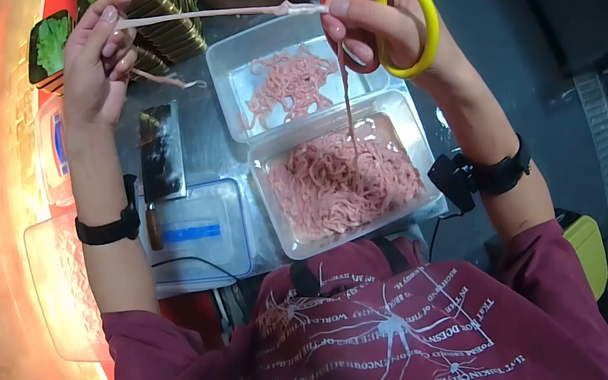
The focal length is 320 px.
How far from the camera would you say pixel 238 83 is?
673mm

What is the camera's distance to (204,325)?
1.026 metres

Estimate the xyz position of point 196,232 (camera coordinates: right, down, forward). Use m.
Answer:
(-0.230, 0.093, 0.662)

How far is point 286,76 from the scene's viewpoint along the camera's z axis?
0.650m

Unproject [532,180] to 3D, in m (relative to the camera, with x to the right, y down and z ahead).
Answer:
(0.244, -0.010, 0.280)

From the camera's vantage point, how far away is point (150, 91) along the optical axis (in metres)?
0.702

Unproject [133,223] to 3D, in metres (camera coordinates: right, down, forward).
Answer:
(-0.185, 0.037, 0.312)

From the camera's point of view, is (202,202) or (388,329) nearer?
(388,329)

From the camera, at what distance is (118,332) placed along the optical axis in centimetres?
28.1

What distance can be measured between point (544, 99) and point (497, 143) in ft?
4.907

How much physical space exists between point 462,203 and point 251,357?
301mm

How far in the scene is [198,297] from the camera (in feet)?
3.349

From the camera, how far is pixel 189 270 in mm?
657

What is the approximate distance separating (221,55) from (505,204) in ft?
2.123

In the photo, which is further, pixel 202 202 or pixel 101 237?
pixel 202 202

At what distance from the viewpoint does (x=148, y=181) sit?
0.666 meters

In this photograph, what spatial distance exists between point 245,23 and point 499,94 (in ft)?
4.509

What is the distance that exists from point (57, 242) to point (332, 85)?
799mm

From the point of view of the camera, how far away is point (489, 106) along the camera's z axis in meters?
0.231

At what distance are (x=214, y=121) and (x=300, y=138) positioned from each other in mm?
196
